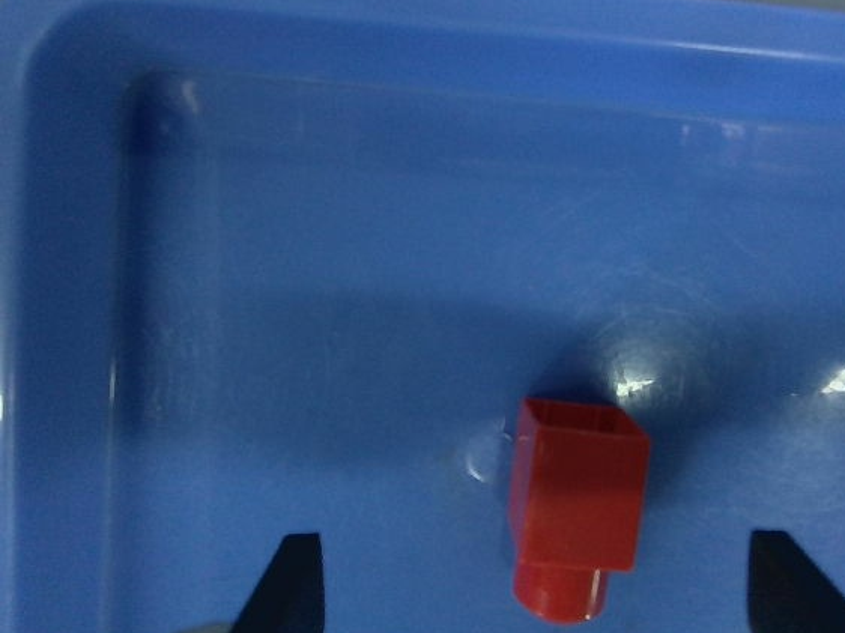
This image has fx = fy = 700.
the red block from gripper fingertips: 3 cm.
